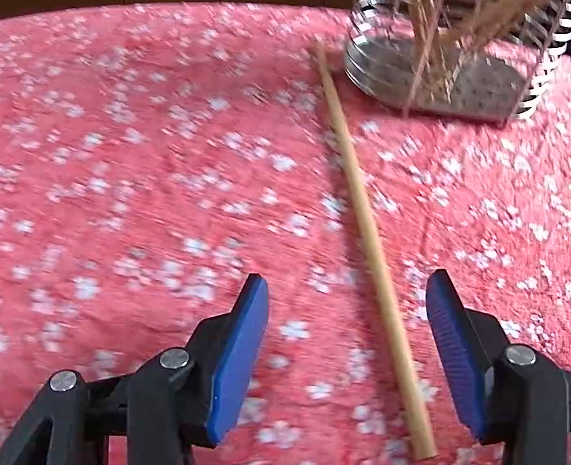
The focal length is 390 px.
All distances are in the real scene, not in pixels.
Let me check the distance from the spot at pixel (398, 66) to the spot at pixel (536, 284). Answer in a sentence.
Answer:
The 3D distance between the spot at pixel (398, 66) and the spot at pixel (536, 284) comes to 16 centimetres.
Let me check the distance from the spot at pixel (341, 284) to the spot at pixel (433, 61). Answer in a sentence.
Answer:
The 3D distance between the spot at pixel (341, 284) and the spot at pixel (433, 61) comes to 14 centimetres.
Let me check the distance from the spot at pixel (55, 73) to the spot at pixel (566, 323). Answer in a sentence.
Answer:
The 3D distance between the spot at pixel (55, 73) and the spot at pixel (566, 323) comes to 35 centimetres.
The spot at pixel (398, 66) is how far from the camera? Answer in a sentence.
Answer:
Seen from the camera, the spot at pixel (398, 66) lies at a depth of 23 centimetres.
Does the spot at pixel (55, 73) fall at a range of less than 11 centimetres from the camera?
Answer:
nope
